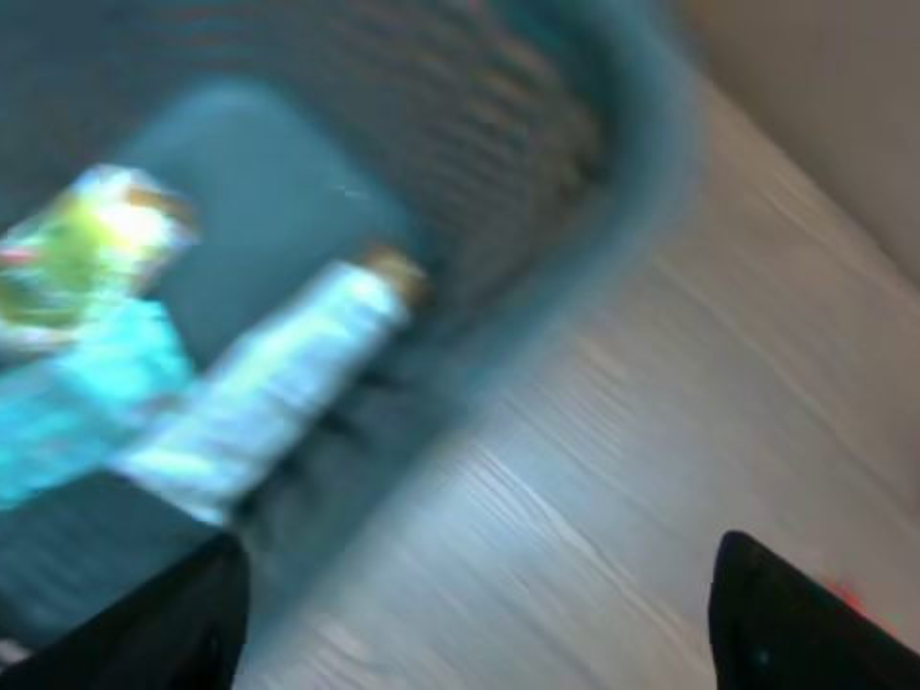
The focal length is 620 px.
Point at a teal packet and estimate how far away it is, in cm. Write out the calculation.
Pixel: (35, 428)
Edges: (42, 361), (95, 470)
Size in the image = sqrt((95 - 42)^2 + (470 - 361)^2) = 121 px
Actual size: about 7.3 cm
Distance from the camera = focal length * actual size / size in the image = 620 * 7.3 / 121 = 37.4 cm
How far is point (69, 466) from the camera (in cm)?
36.7
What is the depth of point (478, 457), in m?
0.469
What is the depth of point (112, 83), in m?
0.367
